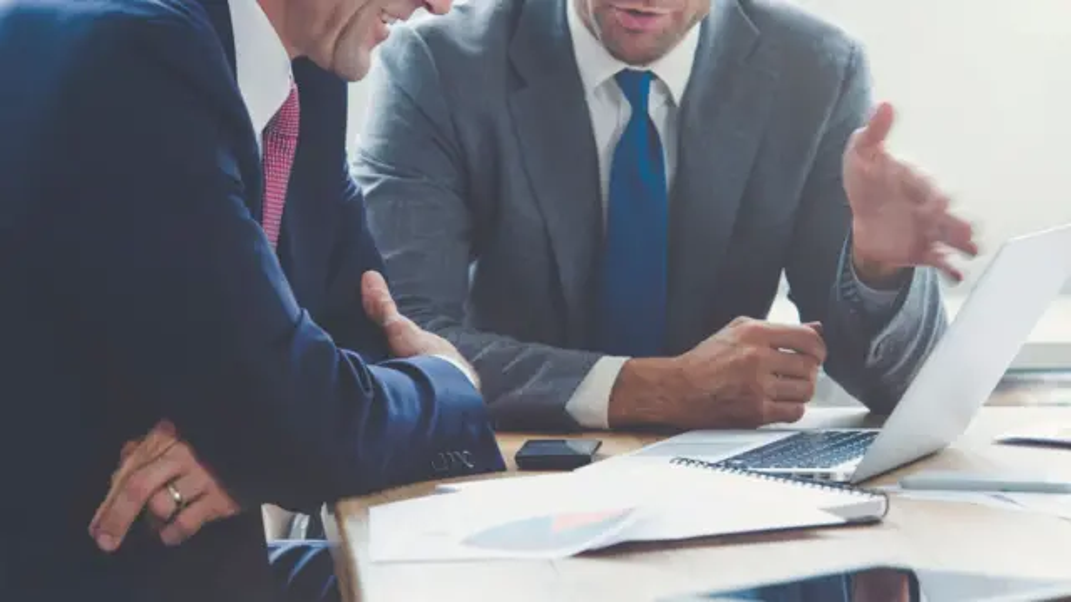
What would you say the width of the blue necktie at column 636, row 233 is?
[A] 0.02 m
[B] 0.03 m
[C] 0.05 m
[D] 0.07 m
D
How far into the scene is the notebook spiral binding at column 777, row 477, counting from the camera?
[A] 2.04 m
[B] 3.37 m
A
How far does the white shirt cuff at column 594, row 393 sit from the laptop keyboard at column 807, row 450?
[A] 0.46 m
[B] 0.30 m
B
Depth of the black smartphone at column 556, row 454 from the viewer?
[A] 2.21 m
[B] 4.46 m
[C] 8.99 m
A
